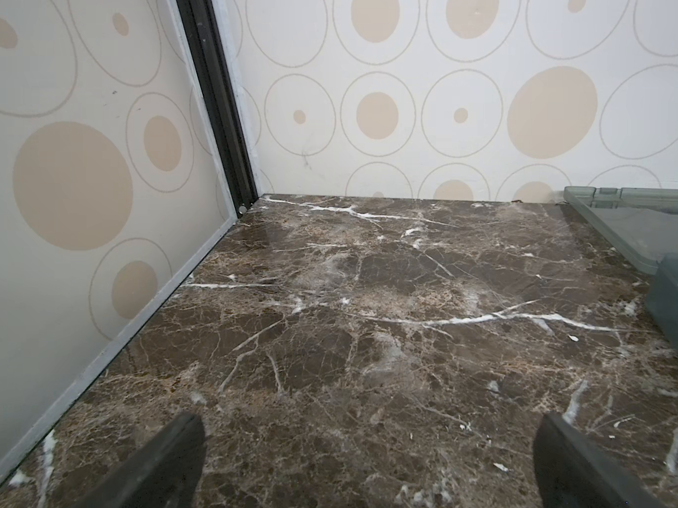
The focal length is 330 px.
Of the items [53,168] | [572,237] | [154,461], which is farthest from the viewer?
[572,237]

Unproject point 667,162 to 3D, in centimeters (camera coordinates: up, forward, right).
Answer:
(11.0, 39.1, 42.6)

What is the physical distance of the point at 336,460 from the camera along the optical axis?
20.4 cm

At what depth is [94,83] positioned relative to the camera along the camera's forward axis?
0.32 metres

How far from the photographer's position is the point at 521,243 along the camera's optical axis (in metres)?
0.35

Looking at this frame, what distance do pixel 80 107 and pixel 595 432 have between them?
457 millimetres

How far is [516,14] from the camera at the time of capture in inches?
13.85

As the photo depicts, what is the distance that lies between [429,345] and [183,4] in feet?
1.47

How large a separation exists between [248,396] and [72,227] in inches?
8.44

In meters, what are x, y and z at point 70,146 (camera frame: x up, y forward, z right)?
(0.087, 0.305, -0.227)

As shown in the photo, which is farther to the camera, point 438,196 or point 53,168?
point 438,196

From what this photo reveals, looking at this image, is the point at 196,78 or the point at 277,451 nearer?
the point at 277,451

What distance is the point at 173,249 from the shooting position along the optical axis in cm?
43.0

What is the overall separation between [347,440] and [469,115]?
0.39m

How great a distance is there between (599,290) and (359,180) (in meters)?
0.33

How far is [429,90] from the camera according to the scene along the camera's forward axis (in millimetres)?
414

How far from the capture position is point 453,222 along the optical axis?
1.298 feet

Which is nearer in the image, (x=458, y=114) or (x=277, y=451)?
(x=277, y=451)

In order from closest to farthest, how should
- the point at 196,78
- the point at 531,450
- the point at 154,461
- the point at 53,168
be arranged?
the point at 154,461 < the point at 531,450 < the point at 53,168 < the point at 196,78

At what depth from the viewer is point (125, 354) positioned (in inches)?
11.38

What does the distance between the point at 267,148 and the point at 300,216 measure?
133mm

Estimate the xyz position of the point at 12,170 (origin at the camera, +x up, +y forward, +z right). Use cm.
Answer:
(5.8, 26.8, -23.9)

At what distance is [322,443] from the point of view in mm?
212
